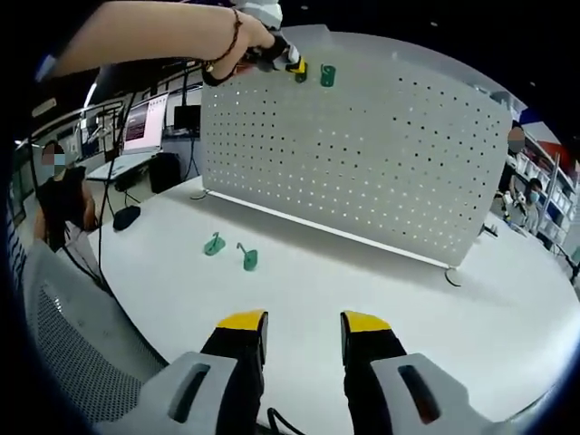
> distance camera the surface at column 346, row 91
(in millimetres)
273 millimetres
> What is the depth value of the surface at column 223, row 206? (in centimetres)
46.7 centimetres
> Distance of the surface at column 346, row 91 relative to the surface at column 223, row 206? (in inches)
15.3 inches
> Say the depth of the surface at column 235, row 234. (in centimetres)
37.3 centimetres
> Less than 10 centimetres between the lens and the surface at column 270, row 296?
Nope
